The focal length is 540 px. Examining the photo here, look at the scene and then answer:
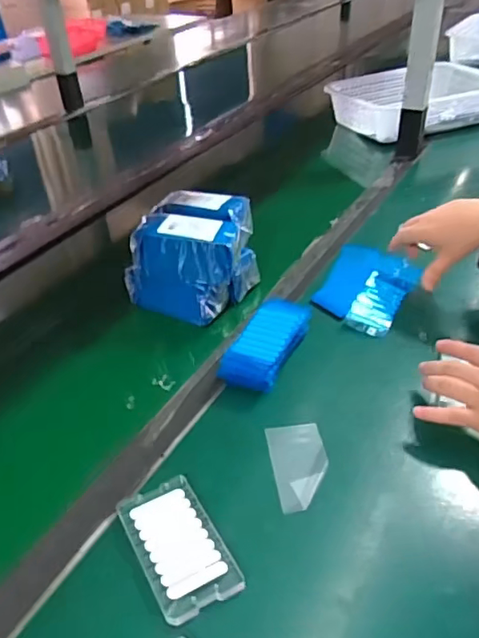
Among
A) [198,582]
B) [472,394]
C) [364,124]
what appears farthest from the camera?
[364,124]

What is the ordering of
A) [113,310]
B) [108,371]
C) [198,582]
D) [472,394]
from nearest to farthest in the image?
[198,582] < [472,394] < [108,371] < [113,310]

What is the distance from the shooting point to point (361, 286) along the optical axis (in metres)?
0.76

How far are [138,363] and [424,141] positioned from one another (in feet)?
2.59

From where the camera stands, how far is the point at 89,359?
665 millimetres

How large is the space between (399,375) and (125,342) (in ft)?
1.11

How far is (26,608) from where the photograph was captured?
41.5cm

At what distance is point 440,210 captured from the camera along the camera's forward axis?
2.216 feet

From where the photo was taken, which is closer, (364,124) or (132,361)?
(132,361)

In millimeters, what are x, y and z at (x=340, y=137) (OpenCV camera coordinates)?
(229, -407, 1275)

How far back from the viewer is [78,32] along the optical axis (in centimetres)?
207.9

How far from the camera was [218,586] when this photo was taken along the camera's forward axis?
0.41 metres

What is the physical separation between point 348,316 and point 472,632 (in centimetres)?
39.1

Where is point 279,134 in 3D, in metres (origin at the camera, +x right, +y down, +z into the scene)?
(0.160, -0.726, 2.244)

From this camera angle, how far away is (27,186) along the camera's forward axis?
2612mm

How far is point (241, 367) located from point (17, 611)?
1.052ft

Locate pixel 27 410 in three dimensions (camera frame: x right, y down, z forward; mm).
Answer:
(-238, 103, 598)

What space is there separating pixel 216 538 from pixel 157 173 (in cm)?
83.3

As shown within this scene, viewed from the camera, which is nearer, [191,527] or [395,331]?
[191,527]

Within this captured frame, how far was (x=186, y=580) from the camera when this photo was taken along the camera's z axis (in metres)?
0.42

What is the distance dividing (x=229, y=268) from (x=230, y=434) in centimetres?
21.0

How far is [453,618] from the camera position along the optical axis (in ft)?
1.30

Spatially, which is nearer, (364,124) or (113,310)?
(113,310)
